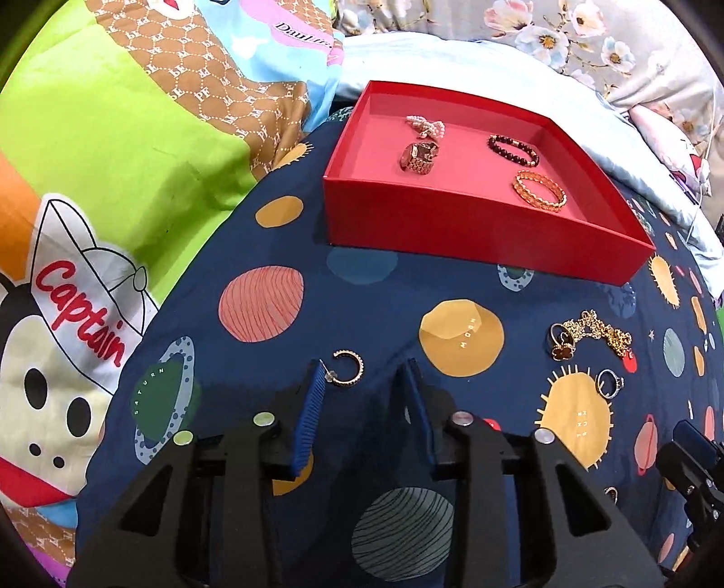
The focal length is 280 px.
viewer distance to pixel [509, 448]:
6.5 centimeters.
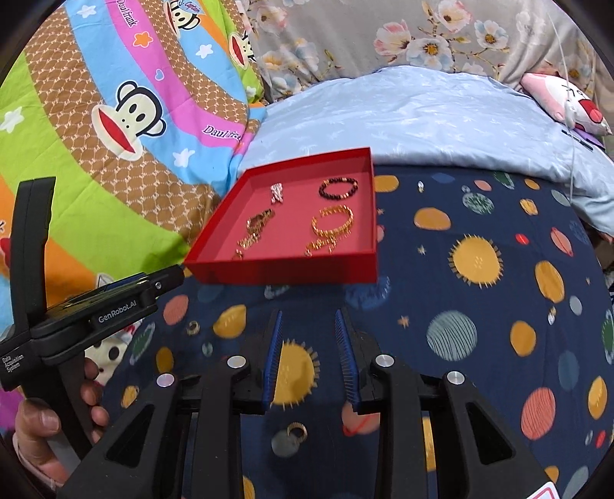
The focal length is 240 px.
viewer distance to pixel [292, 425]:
16.8 centimeters.
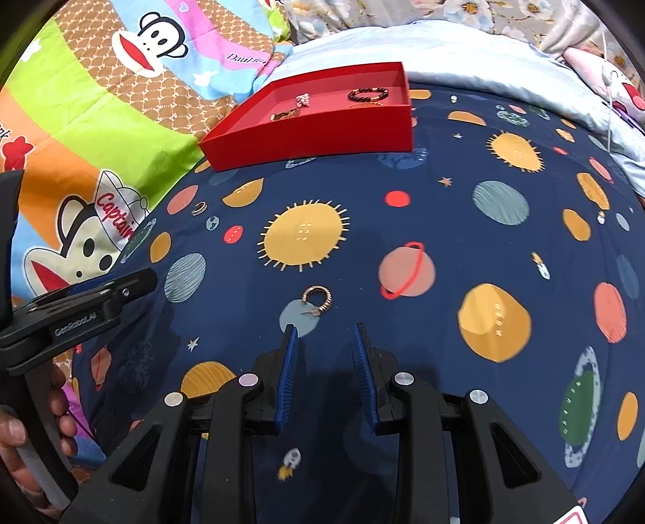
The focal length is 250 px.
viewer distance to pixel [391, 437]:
10.1 centimeters.
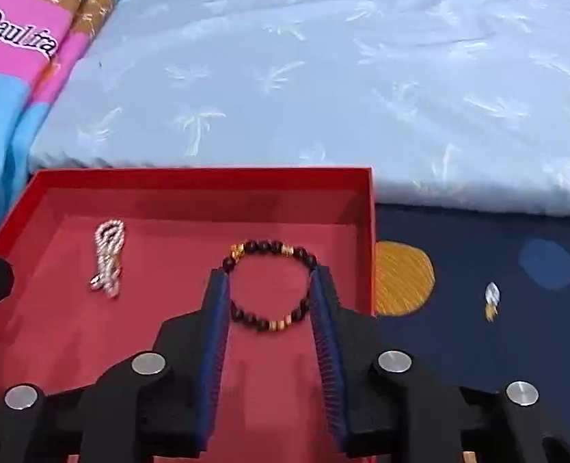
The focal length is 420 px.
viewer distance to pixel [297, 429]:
19.6 centimeters.
